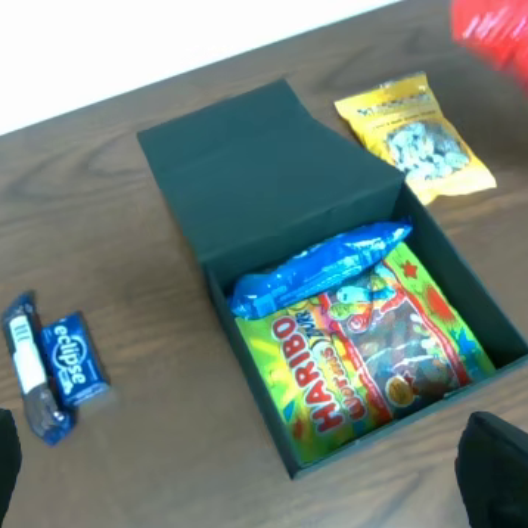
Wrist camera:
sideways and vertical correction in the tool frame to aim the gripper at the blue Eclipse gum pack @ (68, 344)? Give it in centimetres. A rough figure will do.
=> Move the gripper 15cm to the left and 18cm down.
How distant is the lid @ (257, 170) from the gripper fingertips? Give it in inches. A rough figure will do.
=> Around 17in to the lid @ (257, 170).
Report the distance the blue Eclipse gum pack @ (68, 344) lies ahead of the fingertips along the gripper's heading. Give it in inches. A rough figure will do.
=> Around 11in forward.
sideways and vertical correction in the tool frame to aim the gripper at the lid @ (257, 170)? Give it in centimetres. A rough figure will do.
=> The in-plane displacement from the gripper axis to the lid @ (257, 170) amounts to 2cm to the right and 6cm down.
